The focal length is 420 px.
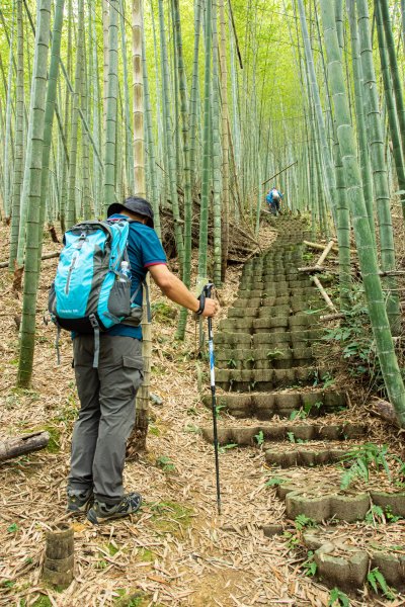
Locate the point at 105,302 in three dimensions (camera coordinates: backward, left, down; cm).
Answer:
(-151, 35, 0)

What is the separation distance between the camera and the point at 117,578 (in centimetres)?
135

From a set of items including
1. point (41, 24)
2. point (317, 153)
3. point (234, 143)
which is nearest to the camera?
point (41, 24)

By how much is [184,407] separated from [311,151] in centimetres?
557

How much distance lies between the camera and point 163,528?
5.48 feet

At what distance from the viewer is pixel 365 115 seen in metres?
3.09

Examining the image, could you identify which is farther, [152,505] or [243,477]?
[243,477]

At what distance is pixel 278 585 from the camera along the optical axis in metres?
1.52

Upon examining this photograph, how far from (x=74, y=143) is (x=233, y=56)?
459 cm

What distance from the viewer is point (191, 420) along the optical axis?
9.48ft

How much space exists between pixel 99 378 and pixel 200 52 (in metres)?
8.46

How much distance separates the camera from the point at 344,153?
78.2 inches

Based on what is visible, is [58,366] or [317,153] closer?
[58,366]

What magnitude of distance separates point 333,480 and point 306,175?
10257mm

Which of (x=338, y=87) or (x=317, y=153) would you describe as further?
(x=317, y=153)

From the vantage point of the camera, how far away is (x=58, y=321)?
61.3 inches

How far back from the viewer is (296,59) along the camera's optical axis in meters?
7.55

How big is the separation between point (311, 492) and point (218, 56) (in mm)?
5556

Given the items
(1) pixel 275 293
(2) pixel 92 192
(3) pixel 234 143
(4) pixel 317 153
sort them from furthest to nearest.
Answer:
(2) pixel 92 192 > (3) pixel 234 143 > (4) pixel 317 153 > (1) pixel 275 293

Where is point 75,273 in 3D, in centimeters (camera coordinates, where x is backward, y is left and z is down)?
(-152, 46, -11)

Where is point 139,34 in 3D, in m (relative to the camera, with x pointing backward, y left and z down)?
(-2.03, 0.31, -1.31)

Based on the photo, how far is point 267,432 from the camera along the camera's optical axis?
268 centimetres

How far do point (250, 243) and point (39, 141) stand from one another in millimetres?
5209
